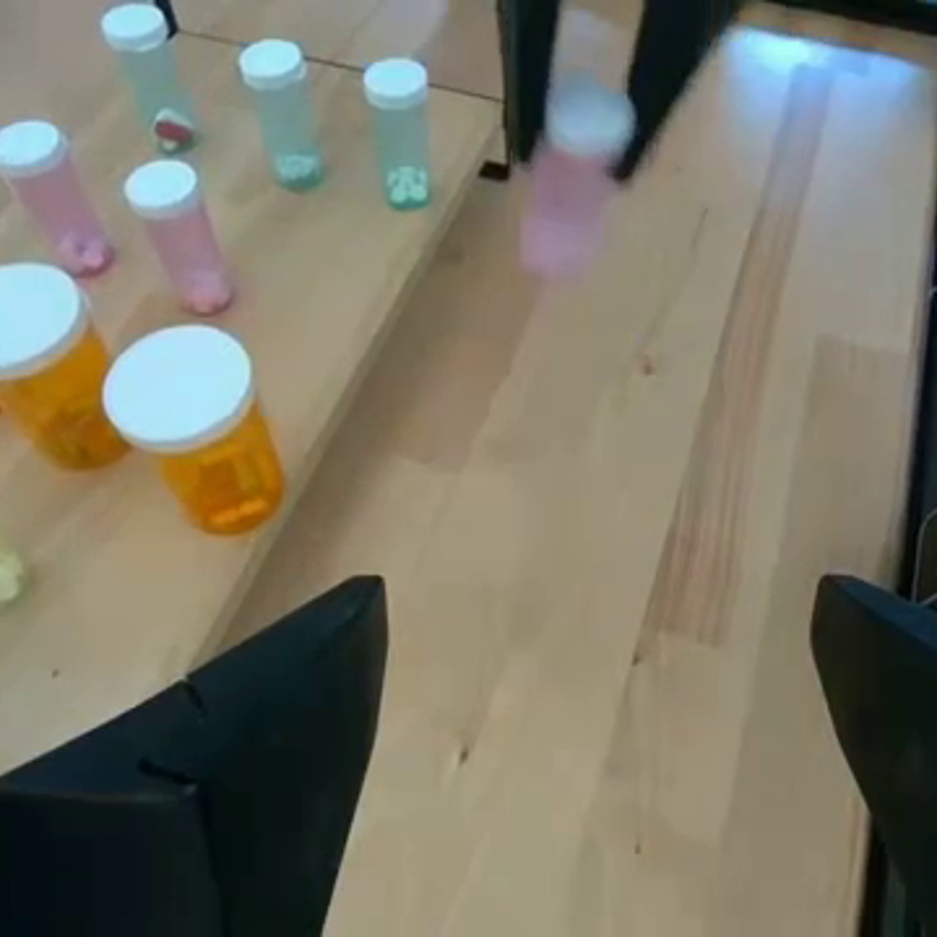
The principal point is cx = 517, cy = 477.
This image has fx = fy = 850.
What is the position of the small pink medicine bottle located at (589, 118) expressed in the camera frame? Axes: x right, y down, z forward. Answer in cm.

(2.0, -9.9, 23.1)

